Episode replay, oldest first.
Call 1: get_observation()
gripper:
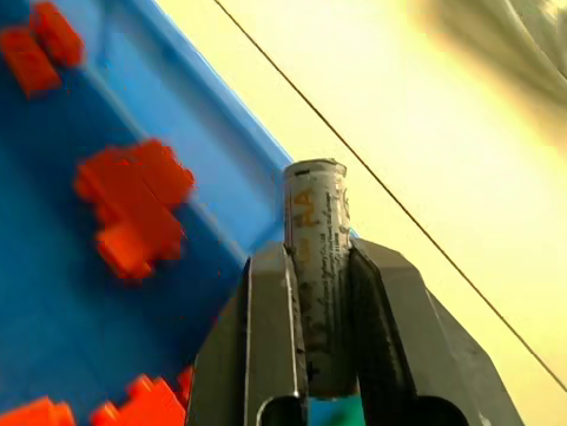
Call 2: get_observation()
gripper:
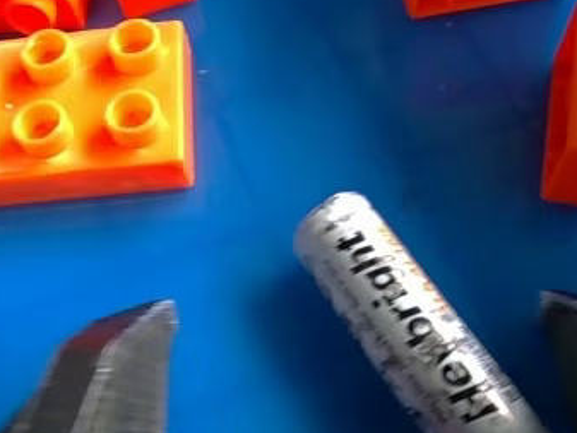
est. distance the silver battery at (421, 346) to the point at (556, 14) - 7.7cm.
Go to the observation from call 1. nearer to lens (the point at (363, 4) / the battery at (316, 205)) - The battery at (316, 205).
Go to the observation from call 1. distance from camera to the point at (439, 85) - 32.9cm.
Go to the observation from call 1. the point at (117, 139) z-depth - 20.4cm.
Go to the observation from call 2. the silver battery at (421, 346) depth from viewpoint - 9.2cm.
